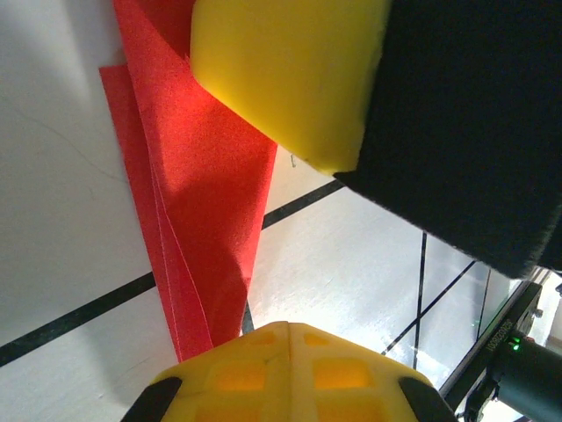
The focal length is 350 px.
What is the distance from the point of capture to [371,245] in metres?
0.135

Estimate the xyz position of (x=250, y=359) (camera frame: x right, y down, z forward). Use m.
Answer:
(-0.006, 0.030, 0.072)

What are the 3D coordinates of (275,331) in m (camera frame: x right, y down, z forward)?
(-0.001, 0.029, 0.084)

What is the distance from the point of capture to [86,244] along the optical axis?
6.7cm

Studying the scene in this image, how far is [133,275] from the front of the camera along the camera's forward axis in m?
0.075

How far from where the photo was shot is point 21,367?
0.065 m

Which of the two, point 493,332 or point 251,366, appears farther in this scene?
point 493,332

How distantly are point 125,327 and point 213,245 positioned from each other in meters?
0.027

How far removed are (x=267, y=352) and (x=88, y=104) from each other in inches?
2.33

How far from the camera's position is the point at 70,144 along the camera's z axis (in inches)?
2.38

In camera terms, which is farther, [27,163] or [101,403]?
[101,403]

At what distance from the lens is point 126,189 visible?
69 mm

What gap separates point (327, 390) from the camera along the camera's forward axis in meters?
0.060

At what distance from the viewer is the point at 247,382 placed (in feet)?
0.239

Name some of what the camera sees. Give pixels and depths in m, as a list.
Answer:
- table (61, 176): 0.061 m
- paper (202, 202): 0.079 m

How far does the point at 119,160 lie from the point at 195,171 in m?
0.015

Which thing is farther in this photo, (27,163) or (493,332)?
(493,332)

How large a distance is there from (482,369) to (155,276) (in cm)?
31.3
